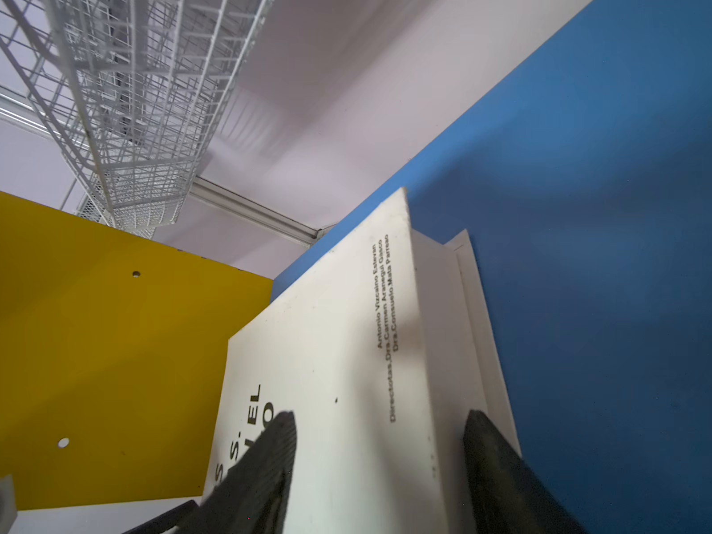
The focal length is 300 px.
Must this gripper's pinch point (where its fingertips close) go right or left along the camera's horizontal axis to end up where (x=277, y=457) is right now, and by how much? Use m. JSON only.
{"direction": "left", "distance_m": 0.027}

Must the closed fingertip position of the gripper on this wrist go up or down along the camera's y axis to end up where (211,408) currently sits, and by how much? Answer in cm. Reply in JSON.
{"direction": "down", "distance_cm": 7.6}

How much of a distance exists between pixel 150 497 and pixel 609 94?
37.6 centimetres

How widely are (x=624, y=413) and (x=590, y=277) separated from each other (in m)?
0.039

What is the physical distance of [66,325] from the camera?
26.1 cm

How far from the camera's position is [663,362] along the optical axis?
76 millimetres

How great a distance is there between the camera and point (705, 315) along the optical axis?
7.2 centimetres

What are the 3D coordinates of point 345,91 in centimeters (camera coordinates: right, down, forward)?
(-1.0, -18.5, 33.1)

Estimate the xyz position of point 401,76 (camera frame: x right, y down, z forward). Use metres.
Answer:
(0.047, -0.182, 0.296)

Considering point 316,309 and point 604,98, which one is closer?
point 604,98

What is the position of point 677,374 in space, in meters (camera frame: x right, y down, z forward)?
(0.086, 0.027, 0.073)

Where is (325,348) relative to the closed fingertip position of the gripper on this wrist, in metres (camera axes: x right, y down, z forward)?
(-0.020, -0.012, 0.046)

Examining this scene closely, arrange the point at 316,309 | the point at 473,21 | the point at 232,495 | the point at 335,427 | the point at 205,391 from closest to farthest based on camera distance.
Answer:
1. the point at 232,495
2. the point at 335,427
3. the point at 316,309
4. the point at 473,21
5. the point at 205,391

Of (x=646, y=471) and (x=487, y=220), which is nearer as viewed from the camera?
(x=646, y=471)

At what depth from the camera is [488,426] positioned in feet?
0.269

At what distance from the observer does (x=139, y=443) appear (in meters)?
0.260

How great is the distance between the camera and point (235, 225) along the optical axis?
0.684 m

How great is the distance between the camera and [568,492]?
87mm

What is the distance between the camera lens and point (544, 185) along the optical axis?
0.118m

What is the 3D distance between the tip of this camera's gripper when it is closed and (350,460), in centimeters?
2.1

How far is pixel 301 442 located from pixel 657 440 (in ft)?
0.407

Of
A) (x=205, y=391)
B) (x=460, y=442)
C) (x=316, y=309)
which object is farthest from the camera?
(x=205, y=391)

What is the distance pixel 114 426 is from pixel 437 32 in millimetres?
400

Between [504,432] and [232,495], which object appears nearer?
[232,495]

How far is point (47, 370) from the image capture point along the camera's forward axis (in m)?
0.247

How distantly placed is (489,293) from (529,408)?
44 mm
